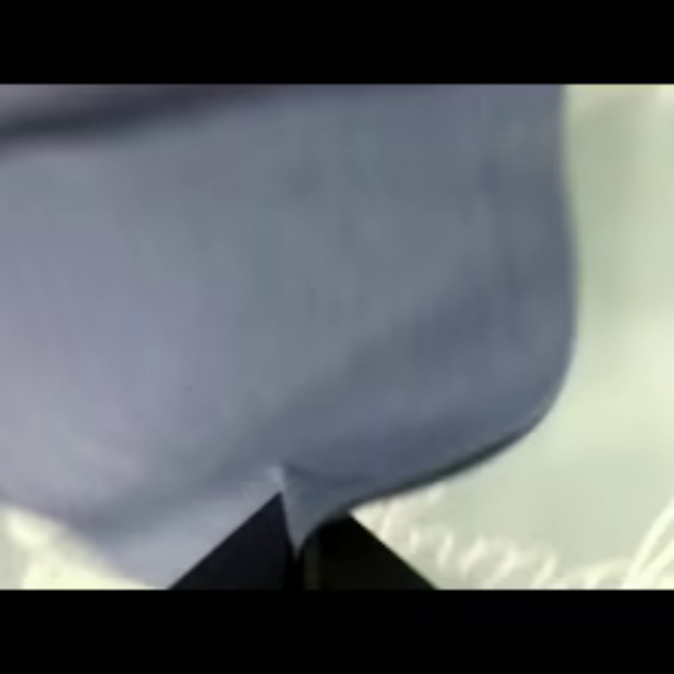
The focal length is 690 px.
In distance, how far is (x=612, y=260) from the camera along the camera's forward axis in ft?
0.504

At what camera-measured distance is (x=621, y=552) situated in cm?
19.2

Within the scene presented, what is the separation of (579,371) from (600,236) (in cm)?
3.6

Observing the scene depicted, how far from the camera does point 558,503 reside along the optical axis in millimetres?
195

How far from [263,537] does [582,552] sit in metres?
0.100

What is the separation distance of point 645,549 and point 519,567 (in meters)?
0.037

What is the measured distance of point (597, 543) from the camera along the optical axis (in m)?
0.194

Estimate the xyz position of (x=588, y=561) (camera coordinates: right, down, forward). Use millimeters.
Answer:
(85, 54, 198)

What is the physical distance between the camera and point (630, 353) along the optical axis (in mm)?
162

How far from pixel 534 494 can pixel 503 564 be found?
29 mm

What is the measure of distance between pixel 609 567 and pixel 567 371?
6.2 centimetres

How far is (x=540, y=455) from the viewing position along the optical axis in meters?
0.190

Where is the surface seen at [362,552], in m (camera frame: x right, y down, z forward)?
(0.015, 0.038, 0.149)

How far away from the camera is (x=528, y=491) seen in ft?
0.649

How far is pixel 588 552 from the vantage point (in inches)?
7.76

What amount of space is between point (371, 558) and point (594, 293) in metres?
0.080

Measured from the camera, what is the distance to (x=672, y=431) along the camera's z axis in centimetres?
16.7

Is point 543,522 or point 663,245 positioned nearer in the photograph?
point 663,245

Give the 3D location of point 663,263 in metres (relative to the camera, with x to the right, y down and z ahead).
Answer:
(0.079, -0.024, 0.148)
